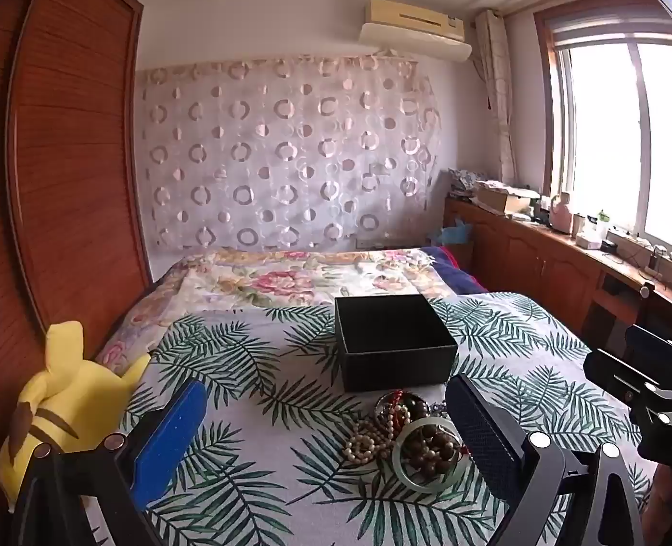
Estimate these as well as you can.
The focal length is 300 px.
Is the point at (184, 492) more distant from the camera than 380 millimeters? No.
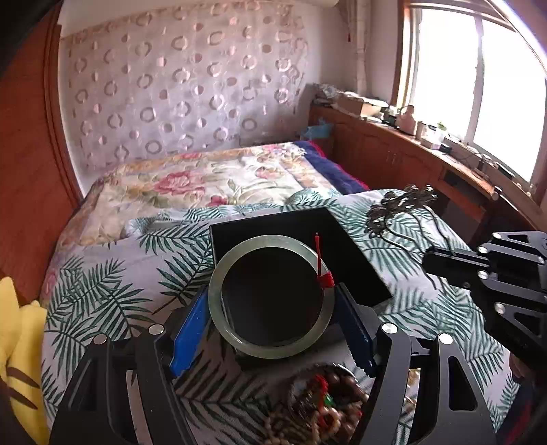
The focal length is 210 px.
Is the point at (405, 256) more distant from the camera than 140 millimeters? Yes.
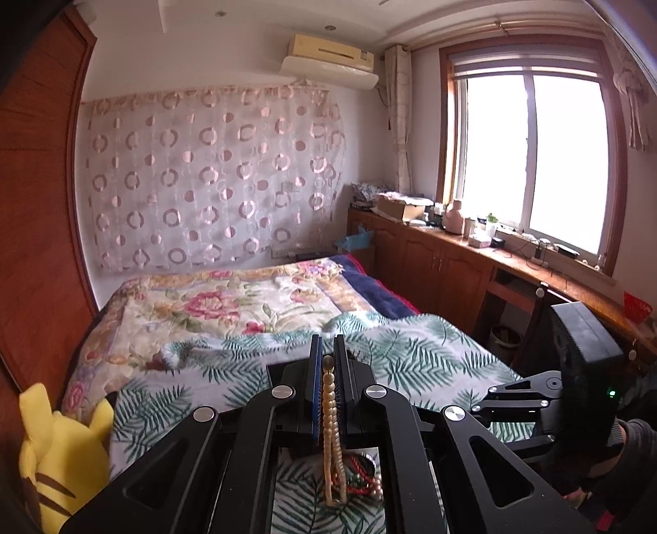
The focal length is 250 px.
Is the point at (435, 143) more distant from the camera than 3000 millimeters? No.
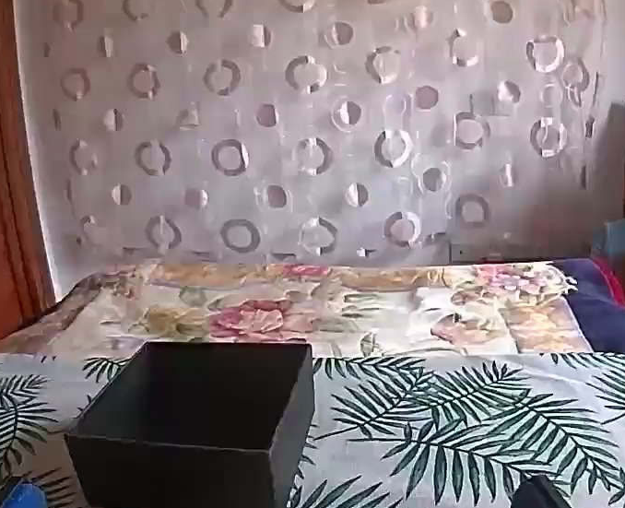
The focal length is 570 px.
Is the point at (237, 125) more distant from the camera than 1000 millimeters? Yes.
